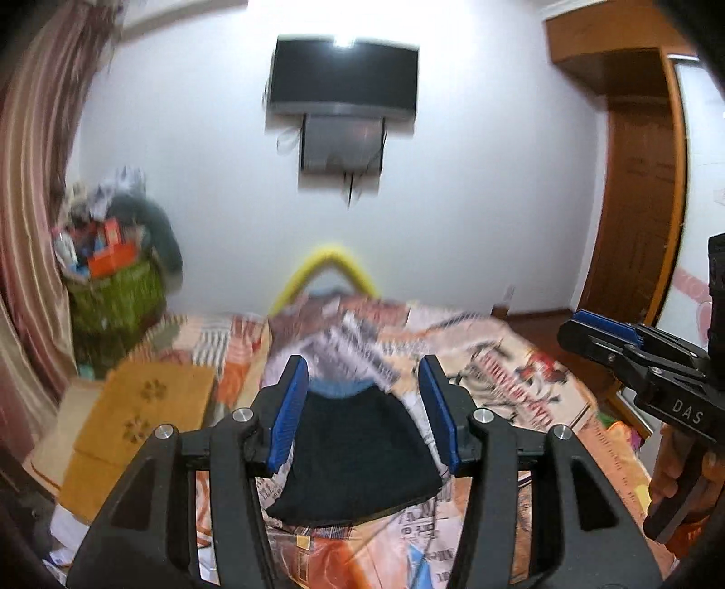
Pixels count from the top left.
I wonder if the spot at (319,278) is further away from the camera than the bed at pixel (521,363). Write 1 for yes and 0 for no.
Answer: 1
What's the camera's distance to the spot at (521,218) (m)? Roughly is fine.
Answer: 1.60
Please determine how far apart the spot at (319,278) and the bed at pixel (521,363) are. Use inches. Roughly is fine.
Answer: 45
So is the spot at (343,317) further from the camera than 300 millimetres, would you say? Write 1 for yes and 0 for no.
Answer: 1
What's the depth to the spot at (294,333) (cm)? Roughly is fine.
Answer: 70
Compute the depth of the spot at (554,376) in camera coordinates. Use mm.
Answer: 542
